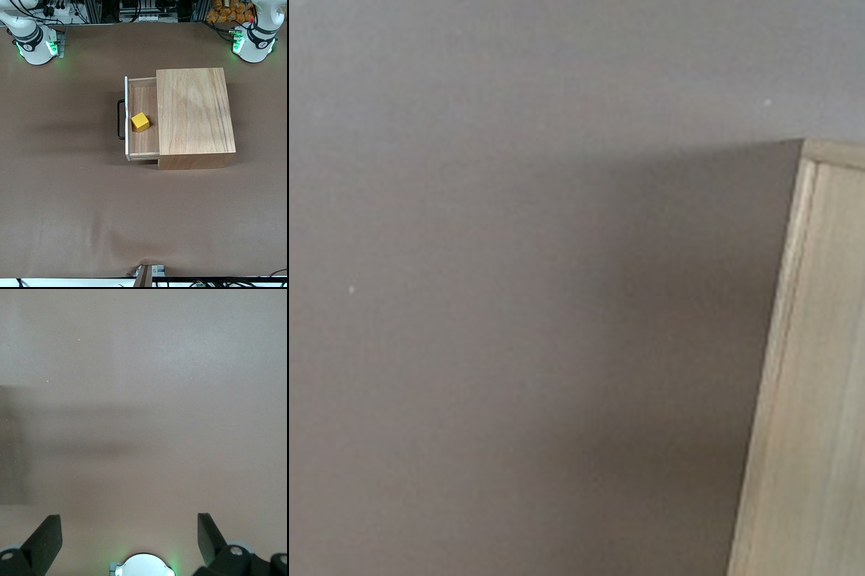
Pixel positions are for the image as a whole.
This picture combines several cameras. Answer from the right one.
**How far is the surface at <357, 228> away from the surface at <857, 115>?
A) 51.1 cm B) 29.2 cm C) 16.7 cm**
B

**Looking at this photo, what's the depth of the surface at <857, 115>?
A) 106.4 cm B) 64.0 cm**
B

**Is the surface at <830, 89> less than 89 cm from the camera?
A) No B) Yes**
B

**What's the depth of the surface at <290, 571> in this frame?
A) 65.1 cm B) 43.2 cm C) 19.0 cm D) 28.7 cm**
A

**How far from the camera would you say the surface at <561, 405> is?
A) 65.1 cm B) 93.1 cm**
A

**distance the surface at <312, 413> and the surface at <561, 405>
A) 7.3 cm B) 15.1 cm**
B

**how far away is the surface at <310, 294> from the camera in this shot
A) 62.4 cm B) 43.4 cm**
A

